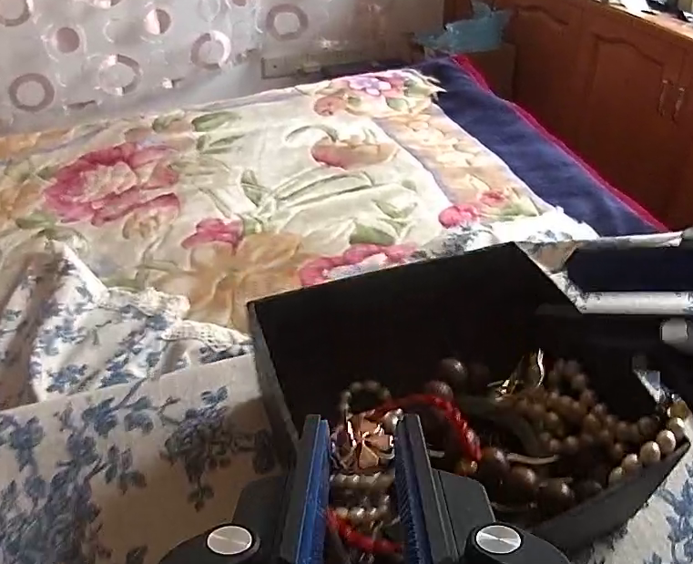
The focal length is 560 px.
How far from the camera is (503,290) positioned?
0.251m

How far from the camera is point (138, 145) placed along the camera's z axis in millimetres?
1082

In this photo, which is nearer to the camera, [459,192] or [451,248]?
[451,248]

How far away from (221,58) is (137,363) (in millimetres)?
1577

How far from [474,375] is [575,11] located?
1625 millimetres

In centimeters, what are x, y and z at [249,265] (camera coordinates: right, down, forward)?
(-13.4, -2.3, 76.5)

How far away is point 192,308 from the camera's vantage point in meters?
0.696

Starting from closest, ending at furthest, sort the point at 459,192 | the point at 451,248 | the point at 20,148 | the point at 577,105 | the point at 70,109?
1. the point at 451,248
2. the point at 459,192
3. the point at 20,148
4. the point at 577,105
5. the point at 70,109

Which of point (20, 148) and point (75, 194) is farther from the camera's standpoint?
point (20, 148)

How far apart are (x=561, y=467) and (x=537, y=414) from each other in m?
0.025

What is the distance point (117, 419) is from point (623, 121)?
157.4 cm

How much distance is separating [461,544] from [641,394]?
14.4 centimetres

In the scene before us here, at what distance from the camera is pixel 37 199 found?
0.941m

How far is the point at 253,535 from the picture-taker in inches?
2.94

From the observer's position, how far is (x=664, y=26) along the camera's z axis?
3.879 feet

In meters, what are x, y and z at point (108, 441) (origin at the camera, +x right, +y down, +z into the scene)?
(-0.109, 0.072, 0.232)

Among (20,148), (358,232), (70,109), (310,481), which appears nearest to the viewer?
(310,481)

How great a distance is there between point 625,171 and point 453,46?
0.660 metres

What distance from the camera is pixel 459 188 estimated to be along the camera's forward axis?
0.952 metres

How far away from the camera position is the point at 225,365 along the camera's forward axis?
26.8cm

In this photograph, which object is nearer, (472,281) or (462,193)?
(472,281)

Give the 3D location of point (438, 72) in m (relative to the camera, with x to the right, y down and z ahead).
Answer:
(0.234, -0.539, 1.359)

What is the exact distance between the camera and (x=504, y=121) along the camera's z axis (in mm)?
1159
